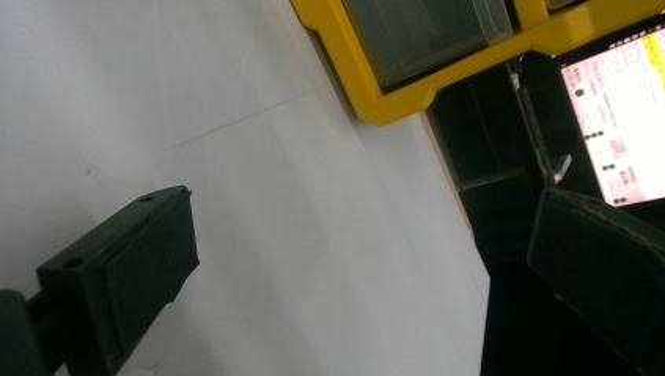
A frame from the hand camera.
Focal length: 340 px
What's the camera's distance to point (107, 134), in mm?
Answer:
About 102mm.
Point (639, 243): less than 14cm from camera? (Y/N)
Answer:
Y.
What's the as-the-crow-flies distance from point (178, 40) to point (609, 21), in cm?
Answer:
About 18.8cm.
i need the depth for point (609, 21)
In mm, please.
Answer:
About 154mm.
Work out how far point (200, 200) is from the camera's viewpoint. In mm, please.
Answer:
About 121mm.
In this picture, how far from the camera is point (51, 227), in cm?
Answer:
About 8.5cm.
